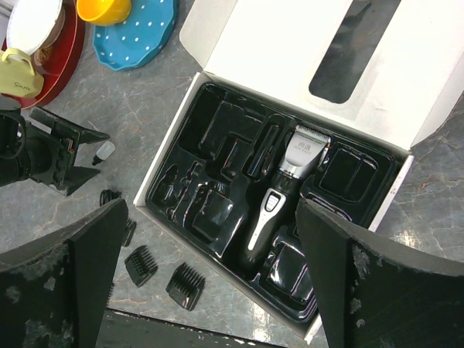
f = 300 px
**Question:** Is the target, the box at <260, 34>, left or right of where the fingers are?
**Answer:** Right.

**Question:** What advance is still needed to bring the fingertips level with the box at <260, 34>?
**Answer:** About 275 millimeters.

